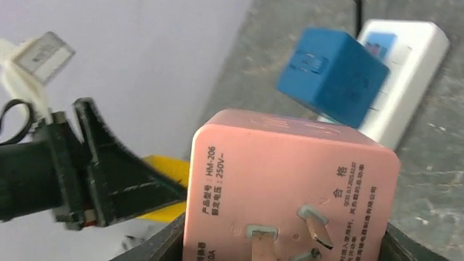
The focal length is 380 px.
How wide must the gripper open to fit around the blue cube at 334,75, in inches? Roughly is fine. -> 3 in
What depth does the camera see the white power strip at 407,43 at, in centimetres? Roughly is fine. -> 31 cm
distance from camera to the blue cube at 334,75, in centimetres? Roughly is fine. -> 28 cm
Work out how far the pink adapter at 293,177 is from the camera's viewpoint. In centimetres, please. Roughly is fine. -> 11 cm
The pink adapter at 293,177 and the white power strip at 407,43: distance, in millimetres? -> 247 mm
